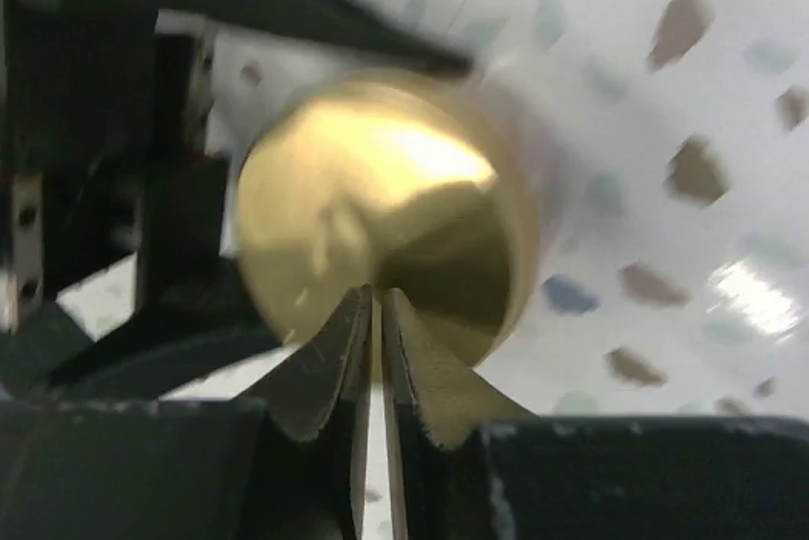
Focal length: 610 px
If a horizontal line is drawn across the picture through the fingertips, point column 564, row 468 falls below it.
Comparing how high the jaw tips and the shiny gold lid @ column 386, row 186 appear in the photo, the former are lower.
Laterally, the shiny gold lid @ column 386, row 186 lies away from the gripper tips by 3 millimeters right.
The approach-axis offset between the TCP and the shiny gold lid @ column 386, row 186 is 18 millimeters.
